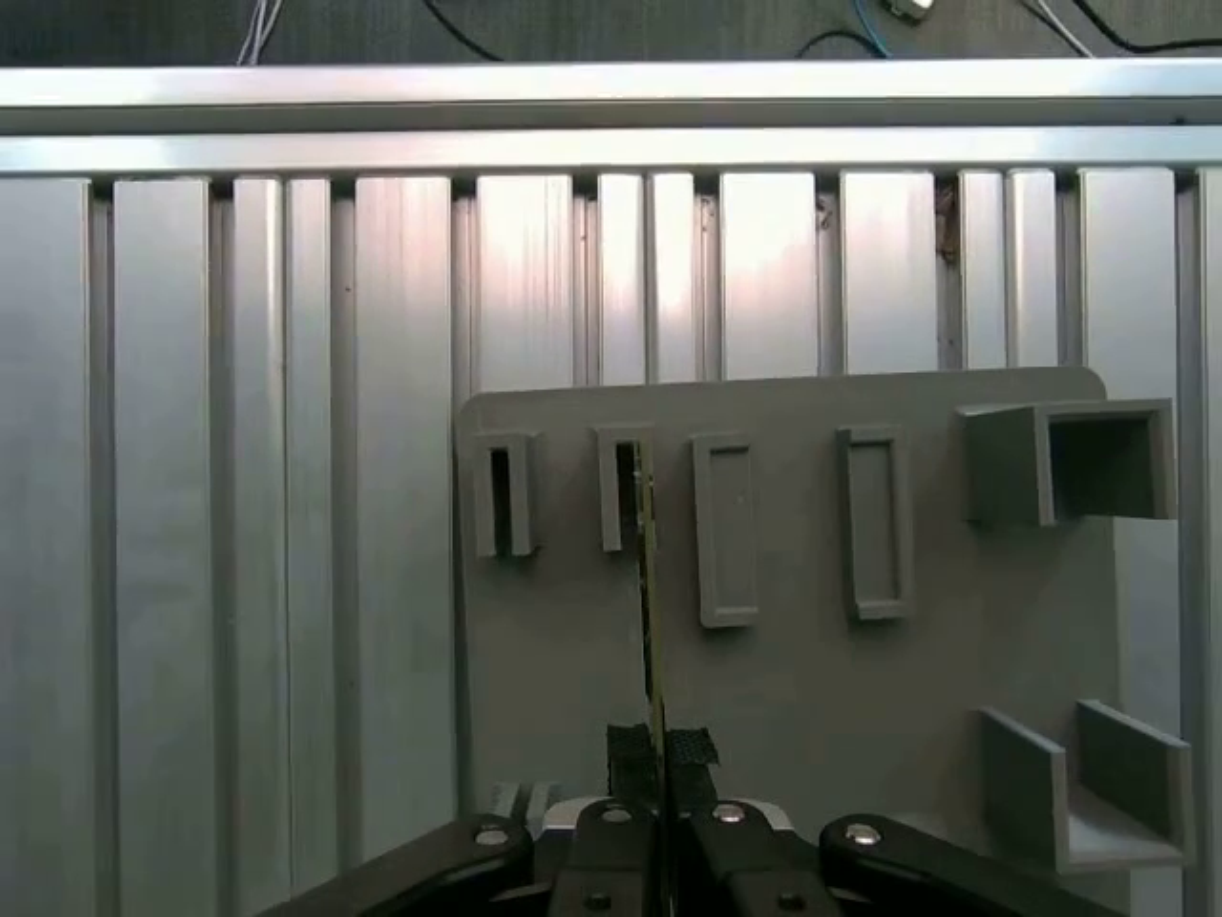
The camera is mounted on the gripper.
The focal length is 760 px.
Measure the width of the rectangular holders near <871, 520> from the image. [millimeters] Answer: About 20 millimeters
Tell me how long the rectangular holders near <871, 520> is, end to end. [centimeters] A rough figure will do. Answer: About 6 centimeters
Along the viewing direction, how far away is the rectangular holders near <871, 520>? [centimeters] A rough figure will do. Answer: About 23 centimeters
